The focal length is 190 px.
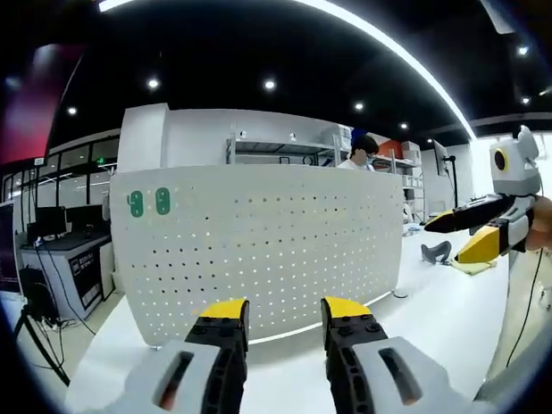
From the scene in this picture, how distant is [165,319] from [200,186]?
27.0 cm

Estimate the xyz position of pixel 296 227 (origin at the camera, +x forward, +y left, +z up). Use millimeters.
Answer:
(358, -38, -40)

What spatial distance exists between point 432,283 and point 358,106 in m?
3.683

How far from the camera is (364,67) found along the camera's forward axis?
6.751 ft

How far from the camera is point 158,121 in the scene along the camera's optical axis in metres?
2.059

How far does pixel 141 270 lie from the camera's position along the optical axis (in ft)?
0.863

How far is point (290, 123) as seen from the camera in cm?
306.0

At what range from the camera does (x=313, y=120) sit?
10.591 feet

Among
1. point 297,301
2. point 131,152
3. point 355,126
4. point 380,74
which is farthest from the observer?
point 355,126

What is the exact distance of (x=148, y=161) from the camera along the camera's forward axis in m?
2.038

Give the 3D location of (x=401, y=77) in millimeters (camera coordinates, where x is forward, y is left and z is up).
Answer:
(2055, -2061, 2194)

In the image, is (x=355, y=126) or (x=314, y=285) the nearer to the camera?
(x=314, y=285)

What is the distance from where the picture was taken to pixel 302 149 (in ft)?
8.885

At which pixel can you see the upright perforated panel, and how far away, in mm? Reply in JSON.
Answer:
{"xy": [259, 252], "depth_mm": 335}

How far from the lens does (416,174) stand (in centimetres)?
383.6

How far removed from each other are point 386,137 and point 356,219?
5.011 meters

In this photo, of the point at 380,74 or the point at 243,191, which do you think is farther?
the point at 380,74

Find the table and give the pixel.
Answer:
(438, 323)

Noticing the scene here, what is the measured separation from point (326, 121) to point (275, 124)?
111.6 centimetres
